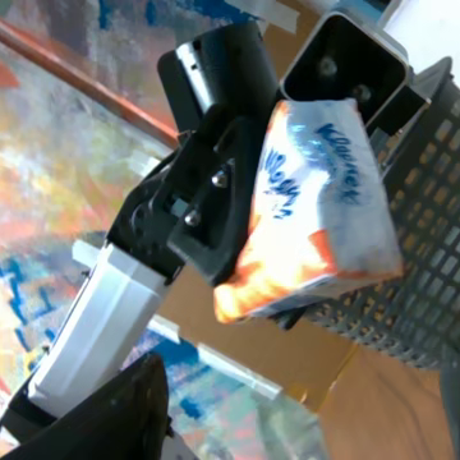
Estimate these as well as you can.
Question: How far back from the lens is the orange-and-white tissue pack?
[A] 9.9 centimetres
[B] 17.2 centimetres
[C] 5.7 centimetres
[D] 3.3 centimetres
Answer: A

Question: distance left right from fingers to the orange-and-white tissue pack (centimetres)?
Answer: 0.7 centimetres to the right

